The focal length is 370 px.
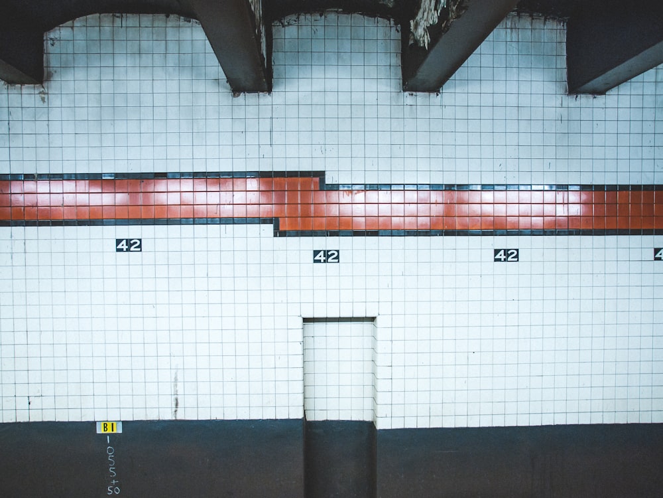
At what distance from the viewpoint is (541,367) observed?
3178mm

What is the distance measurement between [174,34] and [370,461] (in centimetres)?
400

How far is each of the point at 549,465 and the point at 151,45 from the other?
4860 mm

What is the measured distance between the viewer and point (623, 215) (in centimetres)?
317

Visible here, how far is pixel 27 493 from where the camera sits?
10.1 ft

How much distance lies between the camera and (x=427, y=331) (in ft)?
10.3

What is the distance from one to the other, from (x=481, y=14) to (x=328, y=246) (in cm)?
185

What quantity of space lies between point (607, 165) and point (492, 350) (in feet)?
6.09

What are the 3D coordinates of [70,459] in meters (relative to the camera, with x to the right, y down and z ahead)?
(-2.17, 1.74, 3.08)

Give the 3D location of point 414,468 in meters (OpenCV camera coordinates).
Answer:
(0.71, 1.87, 3.17)

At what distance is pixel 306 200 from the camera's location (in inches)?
121

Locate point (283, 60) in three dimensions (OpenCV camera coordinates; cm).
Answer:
(-40, -155, 306)

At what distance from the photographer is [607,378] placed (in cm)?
320

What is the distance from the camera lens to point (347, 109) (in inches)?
121

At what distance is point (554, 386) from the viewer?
319cm

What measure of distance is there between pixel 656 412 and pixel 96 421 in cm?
478

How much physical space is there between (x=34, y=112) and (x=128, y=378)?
7.59 ft

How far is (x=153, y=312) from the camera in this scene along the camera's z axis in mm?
3080
